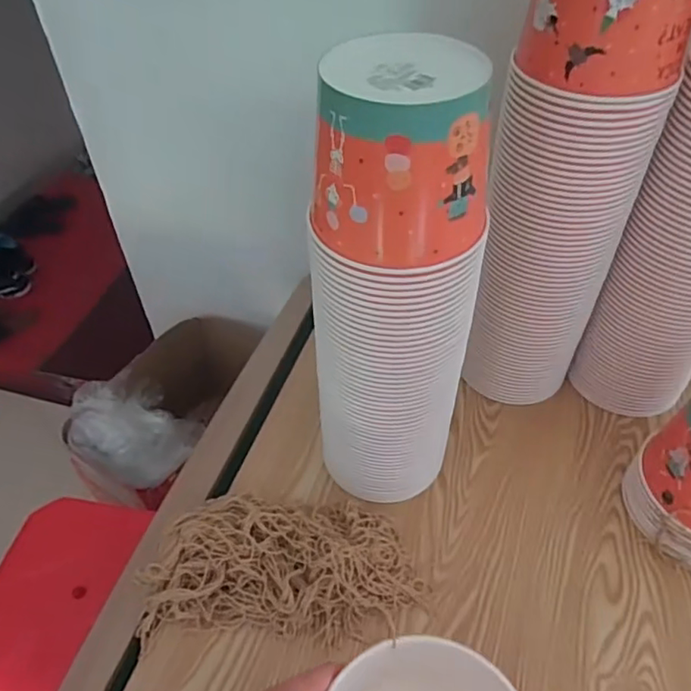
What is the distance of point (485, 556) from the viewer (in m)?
0.712

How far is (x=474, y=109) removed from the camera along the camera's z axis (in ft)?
1.378

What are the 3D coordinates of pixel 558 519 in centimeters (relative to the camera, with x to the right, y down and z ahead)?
(27.0, 22.0, 74.2)

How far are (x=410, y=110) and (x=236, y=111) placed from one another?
0.897 metres

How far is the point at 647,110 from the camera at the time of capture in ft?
1.861

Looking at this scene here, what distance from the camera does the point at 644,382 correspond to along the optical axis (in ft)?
2.668

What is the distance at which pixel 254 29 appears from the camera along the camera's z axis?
3.686 feet

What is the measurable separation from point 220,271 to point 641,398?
913 mm

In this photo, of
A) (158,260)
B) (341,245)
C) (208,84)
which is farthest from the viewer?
(158,260)

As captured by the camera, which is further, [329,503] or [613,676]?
[329,503]

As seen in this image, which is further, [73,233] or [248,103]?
[73,233]

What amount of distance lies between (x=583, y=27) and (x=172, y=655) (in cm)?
74.5

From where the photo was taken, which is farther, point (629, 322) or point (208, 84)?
point (208, 84)

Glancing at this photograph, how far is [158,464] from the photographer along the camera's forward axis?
1085 millimetres

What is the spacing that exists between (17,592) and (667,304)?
1.010 m

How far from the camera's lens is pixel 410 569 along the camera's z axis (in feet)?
2.234

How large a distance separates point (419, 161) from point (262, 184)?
933 millimetres

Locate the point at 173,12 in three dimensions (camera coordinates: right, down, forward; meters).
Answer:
(-0.307, -0.595, 1.048)

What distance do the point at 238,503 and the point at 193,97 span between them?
0.826m

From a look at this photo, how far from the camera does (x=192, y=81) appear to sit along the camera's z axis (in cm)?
113.0

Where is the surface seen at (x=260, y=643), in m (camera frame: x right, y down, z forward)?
(-0.094, 0.328, 0.645)

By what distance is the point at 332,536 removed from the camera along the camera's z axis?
0.678 metres

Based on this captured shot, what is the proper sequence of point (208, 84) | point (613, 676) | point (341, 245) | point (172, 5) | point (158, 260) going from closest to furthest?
point (341, 245), point (613, 676), point (172, 5), point (208, 84), point (158, 260)
